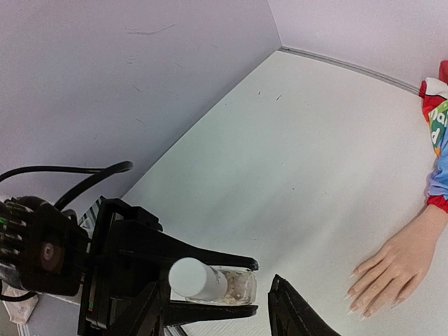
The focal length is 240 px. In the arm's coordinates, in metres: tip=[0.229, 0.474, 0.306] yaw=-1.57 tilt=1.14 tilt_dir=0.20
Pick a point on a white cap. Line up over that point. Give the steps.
White cap: pixel (193, 279)
Spot straight below the gripper: (243, 295)
Error right in the picture ≈ -0.010 m
Error up in the picture ≈ 0.004 m
Picture right, in the arm's axes = (cos(yaw), sin(yaw)) = (cos(-1.57), sin(-1.57)) = (0.001, -1.000)
Picture up, in the arm's axes = (-sin(yaw), cos(yaw)) = (1.000, 0.001)
Move = error right × picture right + error up × picture up = -0.010 × (0.001, -1.000) + 0.004 × (1.000, 0.001) = (0.004, 0.010) m
New position = tip + move = (0.229, 0.474) + (0.004, 0.010) = (0.233, 0.484) m
Distance to move = √(0.004² + 0.010²) = 0.011 m
Lined up to begin with (within 0.02 m)? 0.011 < 0.02, so yes
